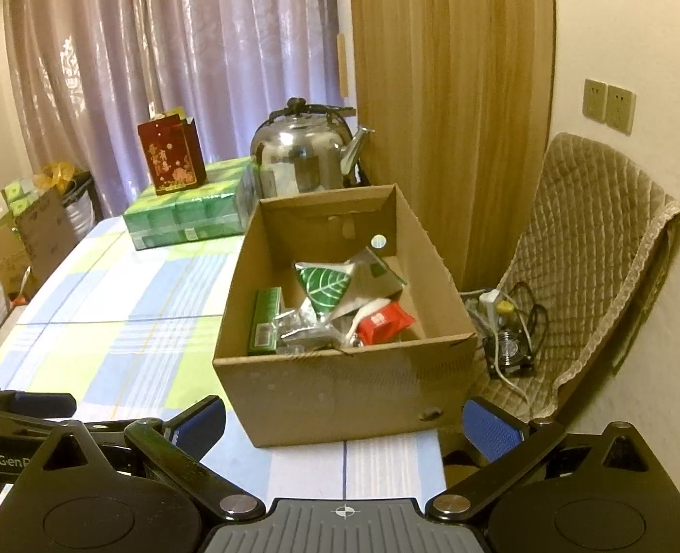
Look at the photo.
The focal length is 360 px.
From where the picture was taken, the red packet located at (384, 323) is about 40.5 cm away.
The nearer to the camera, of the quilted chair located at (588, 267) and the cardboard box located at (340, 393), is the cardboard box.
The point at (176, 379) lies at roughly 42.5 cm from the camera.
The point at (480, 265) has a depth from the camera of 104.6 cm.
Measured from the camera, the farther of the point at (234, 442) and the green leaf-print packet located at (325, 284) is the green leaf-print packet located at (325, 284).
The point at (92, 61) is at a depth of 126.5 cm.
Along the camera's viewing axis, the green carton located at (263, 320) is 41.4 cm out.
